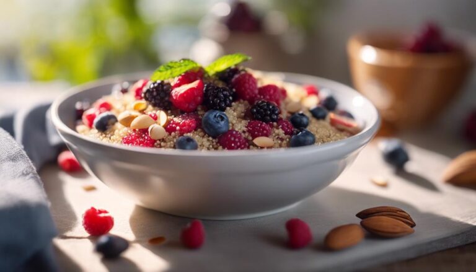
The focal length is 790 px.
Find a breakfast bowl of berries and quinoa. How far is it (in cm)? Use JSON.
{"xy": [215, 136], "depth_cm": 39.1}
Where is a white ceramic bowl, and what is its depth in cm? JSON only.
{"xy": [215, 170], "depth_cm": 35.9}
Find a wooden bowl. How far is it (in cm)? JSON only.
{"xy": [405, 78], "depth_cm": 55.2}
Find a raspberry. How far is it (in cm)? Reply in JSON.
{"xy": [184, 123], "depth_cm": 39.5}
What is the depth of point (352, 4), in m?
0.770
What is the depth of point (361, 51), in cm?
57.8
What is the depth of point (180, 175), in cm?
36.2
